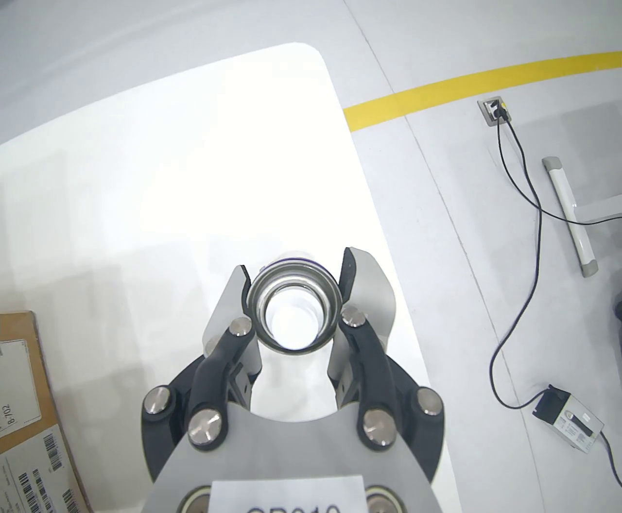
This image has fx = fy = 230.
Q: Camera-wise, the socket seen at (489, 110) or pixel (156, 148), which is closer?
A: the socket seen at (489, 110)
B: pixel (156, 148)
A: B
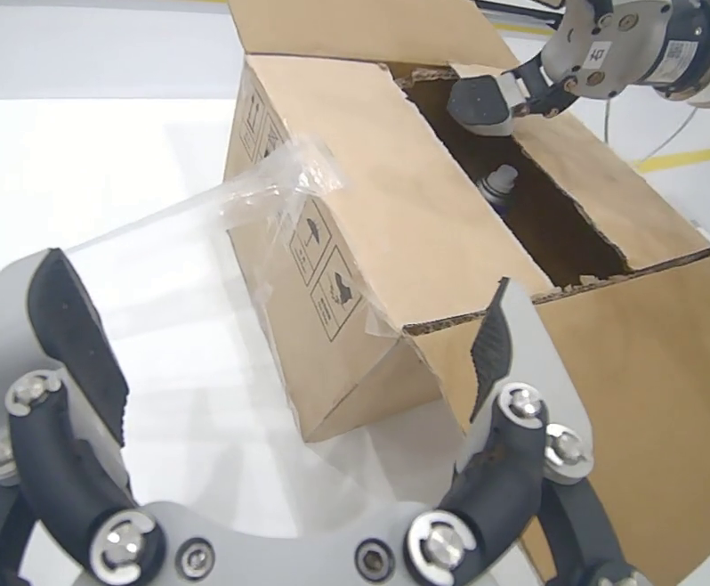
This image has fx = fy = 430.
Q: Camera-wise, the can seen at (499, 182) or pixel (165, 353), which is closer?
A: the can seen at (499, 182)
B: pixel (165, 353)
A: B
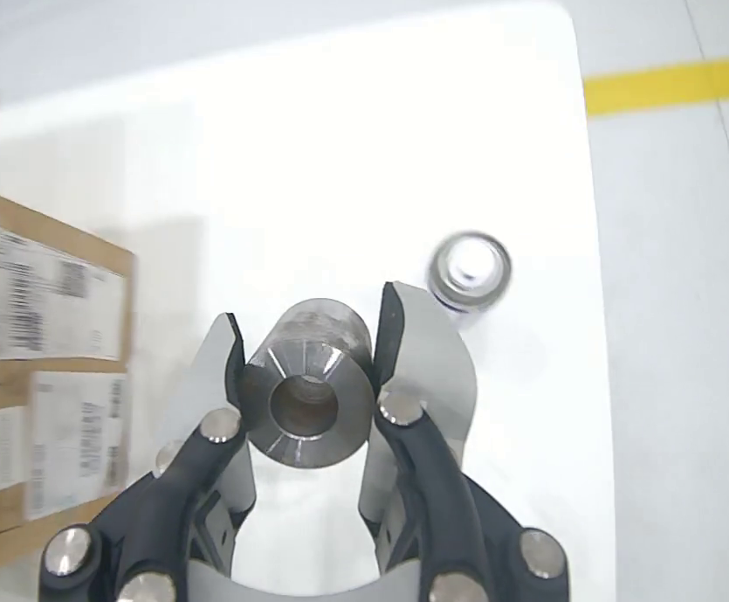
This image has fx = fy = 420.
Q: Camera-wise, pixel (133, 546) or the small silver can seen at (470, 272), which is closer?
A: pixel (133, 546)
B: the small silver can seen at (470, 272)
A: A
